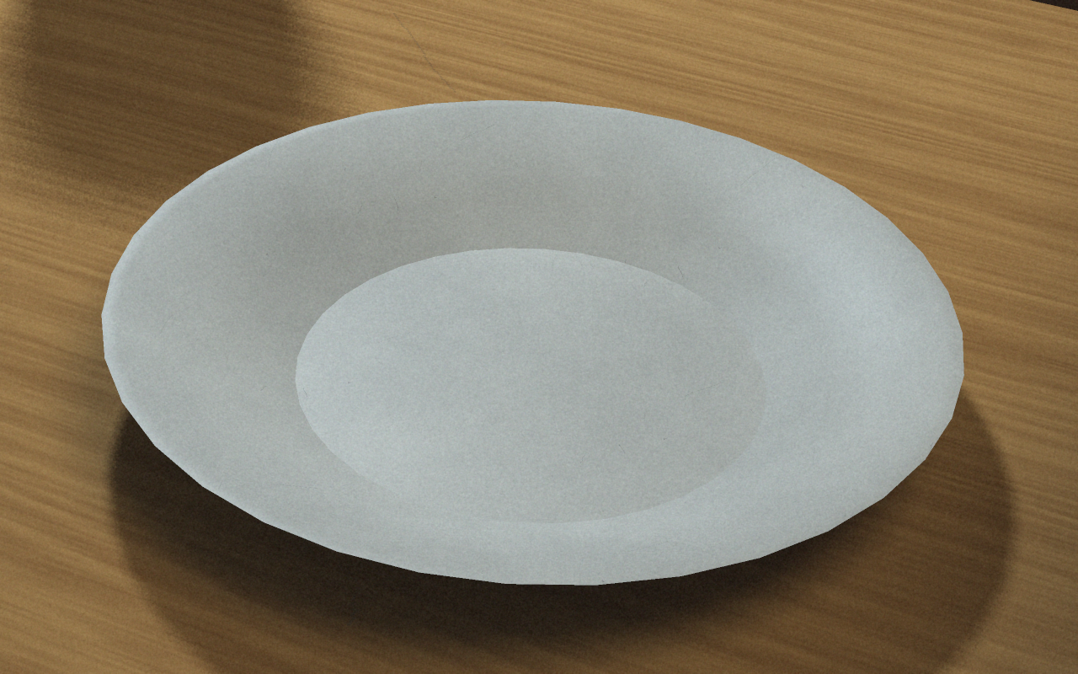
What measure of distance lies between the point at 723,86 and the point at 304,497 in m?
0.207

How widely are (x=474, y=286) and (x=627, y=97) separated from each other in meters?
0.101

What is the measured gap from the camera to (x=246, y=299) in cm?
42.8

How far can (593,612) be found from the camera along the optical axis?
37.1 cm

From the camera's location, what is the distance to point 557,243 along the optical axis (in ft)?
1.512

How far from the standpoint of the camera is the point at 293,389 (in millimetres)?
413

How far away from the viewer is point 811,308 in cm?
43.4

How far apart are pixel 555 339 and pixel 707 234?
47 millimetres

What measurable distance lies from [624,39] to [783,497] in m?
0.207

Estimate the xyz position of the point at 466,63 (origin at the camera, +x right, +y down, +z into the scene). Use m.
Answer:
(-0.018, -0.069, 0.539)

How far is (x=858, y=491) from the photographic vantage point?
0.370 m

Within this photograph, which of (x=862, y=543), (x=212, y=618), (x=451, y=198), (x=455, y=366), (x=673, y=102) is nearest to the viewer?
(x=212, y=618)

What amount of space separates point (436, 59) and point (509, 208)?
0.289 feet

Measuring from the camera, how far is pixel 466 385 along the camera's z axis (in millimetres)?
418

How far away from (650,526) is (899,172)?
160mm

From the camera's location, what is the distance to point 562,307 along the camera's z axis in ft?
1.449

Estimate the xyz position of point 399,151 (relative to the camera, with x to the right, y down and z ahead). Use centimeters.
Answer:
(-3.1, -4.1, 46.7)

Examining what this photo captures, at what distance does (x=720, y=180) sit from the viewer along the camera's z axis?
0.464 m

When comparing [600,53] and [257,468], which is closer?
[257,468]

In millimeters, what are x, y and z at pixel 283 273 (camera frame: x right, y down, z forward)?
(-52, -13, 438)

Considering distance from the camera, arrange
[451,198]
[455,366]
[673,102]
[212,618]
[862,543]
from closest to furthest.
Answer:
[212,618] < [862,543] < [455,366] < [451,198] < [673,102]

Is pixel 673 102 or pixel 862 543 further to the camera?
pixel 673 102

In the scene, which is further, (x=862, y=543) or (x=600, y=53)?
(x=600, y=53)
